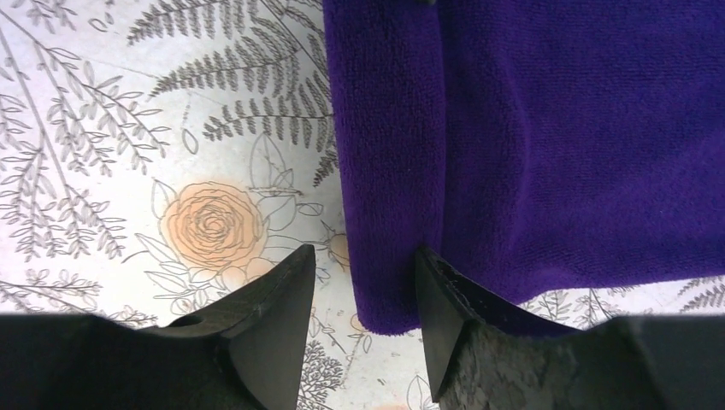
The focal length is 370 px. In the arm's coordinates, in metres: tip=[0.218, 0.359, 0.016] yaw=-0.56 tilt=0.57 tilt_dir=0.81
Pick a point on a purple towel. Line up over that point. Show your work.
Purple towel: at (529, 110)
Spot straight below the gripper: (363, 252)
Offset right in the picture ~ 0.062 m
Offset up in the picture ~ 0.055 m
Picture right, in the arm's axes = (cos(yaw), sin(yaw)) = (cos(-0.56), sin(-0.56)) = (0.847, -0.531)
Picture up, in the arm's axes = (-sin(yaw), cos(yaw)) = (0.531, 0.847)
Move = offset right * picture right + offset up * picture up = 0.062 * (0.847, -0.531) + 0.055 * (0.531, 0.847) = (0.082, 0.014) m
New position = tip + move = (0.218, 0.359) + (0.082, 0.014) = (0.300, 0.373) m
Distance to move = sqrt(0.082**2 + 0.014**2) = 0.083 m
Lined up before moving (within 0.02 m)? 0.083 >= 0.02, so no
